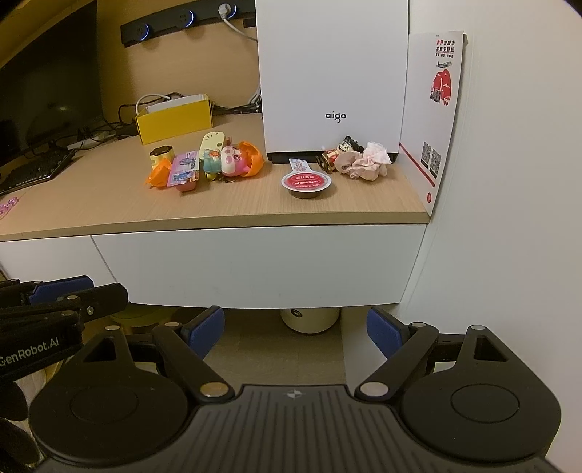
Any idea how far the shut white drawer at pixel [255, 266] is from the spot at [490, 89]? 33.0 cm
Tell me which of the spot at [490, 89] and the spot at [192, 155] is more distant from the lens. the spot at [192, 155]
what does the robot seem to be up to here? probably sorting or tidying small items
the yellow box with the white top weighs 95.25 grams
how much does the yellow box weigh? 95.25 grams
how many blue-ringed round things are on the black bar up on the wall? three
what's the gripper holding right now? nothing, it's empty
